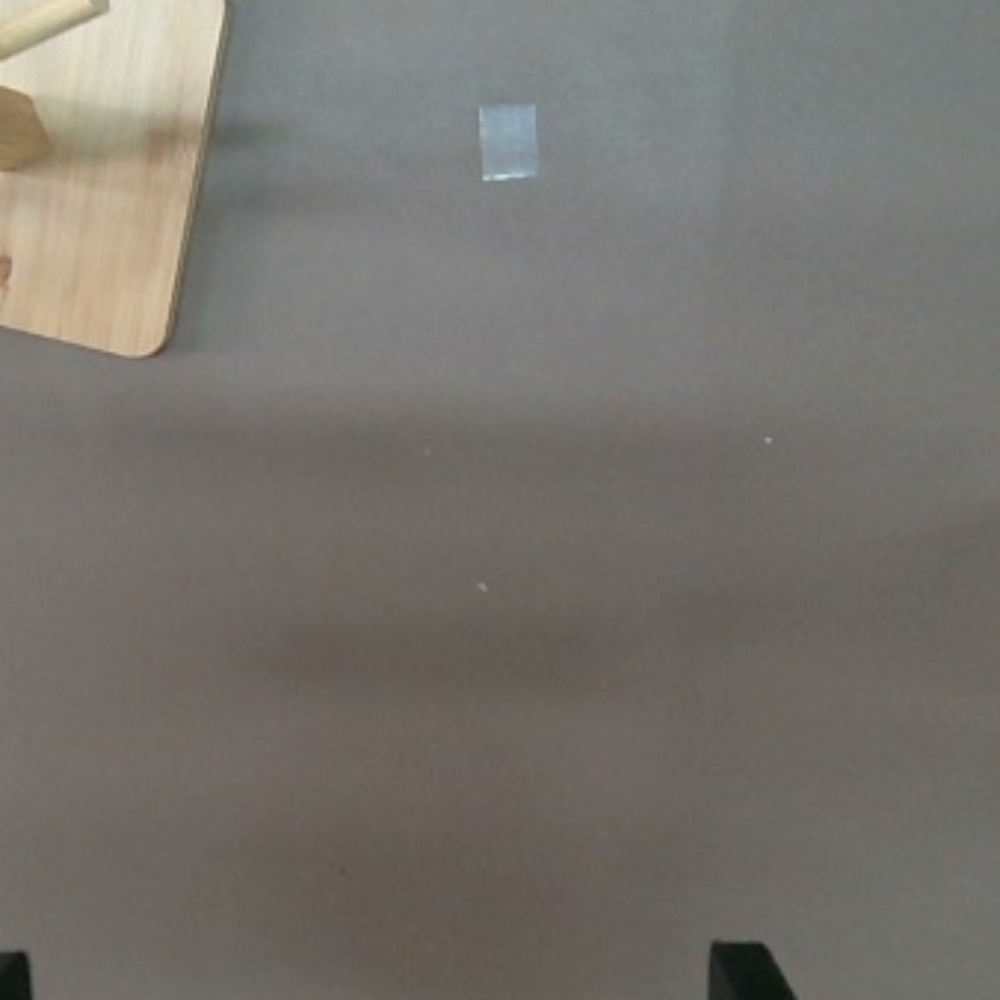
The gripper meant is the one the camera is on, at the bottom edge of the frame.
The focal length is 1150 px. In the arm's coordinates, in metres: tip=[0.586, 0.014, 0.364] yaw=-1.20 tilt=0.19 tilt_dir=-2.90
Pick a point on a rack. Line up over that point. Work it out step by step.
Rack: pixel (16, 128)
Where the gripper would land: (446, 450)
Gap right in the picture ≈ -0.165 m
Gap up in the picture ≈ 0.140 m
Picture right, in the arm's axes = (cos(yaw), sin(yaw)) = (cos(-1.20), sin(-1.20)) = (0.362, -0.932)
Picture up, in the arm's axes = (-sin(yaw), cos(yaw)) = (0.932, 0.362)
Move = gap right * picture right + gap up * picture up = -0.165 * (0.362, -0.932) + 0.140 * (0.932, 0.362) = (0.071, 0.204) m
Target = tip + move = (0.586, 0.014) + (0.071, 0.204) = (0.657, 0.218) m
Length of the move = sqrt(0.071^2 + 0.204^2) = 0.216 m
Lined up already (within 0.02 m)? 0.216 >= 0.02, so no
